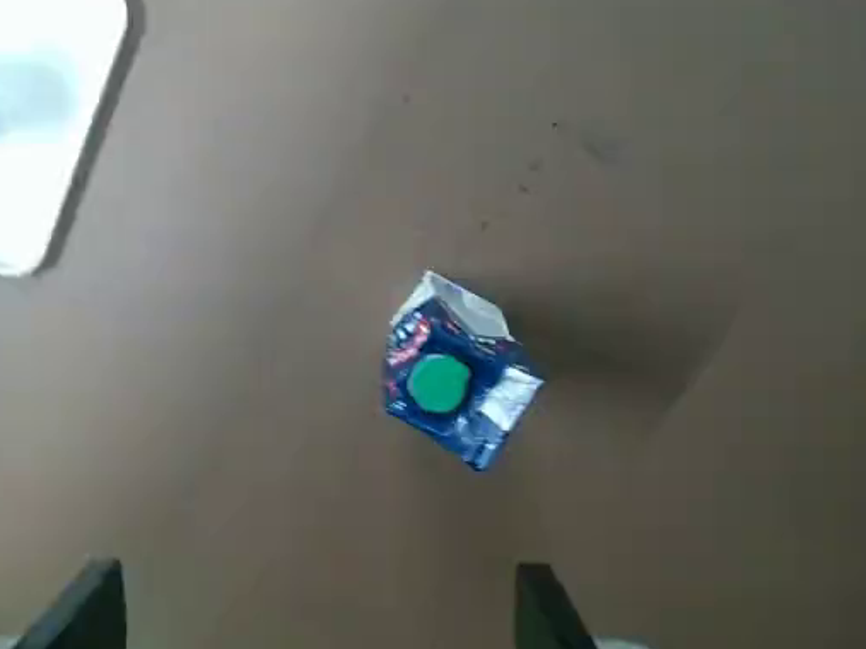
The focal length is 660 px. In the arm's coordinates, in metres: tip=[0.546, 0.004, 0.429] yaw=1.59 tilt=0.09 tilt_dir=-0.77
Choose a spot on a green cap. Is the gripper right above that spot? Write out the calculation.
Green cap: pixel (439, 376)
Going straight down, the gripper lands at: (384, 312)
Gap right in the image ~ 0.039 m
Gap up in the image ~ -0.011 m
Image right, in the arm's axes = (cos(yaw), sin(yaw)) = (cos(1.59), sin(1.59)) = (-0.019, 1.000)
Image up, in the arm's axes = (-sin(yaw), cos(yaw)) = (-1.000, -0.019)
Move = gap right * image right + gap up * image up = 0.039 * (-0.019, 1.000) + (-0.011) * (-1.000, -0.019) = (0.010, 0.039) m
Goal = tip + move = (0.546, 0.004) + (0.010, 0.039) = (0.556, 0.043) m
Distance to move = sqrt(0.010**2 + 0.039**2) = 0.040 m
Lined up (within 0.02 m)? 0.040 >= 0.02, so no
